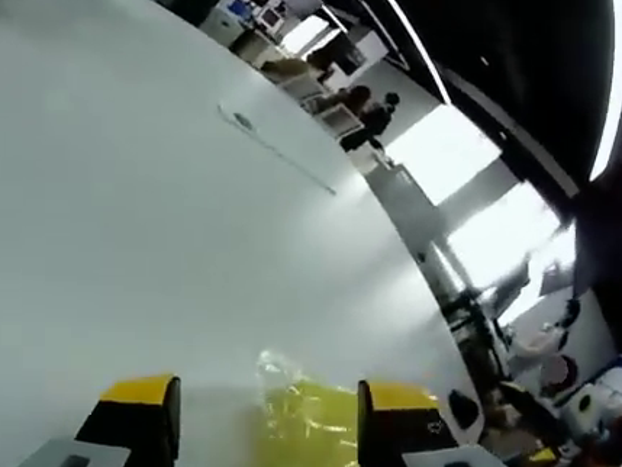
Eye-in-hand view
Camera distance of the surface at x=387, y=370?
31.9cm
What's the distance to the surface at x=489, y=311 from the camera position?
88.5cm
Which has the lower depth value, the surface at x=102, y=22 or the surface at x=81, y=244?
the surface at x=81, y=244
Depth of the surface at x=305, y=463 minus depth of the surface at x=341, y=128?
-285.1cm
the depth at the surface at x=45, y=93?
14.7cm
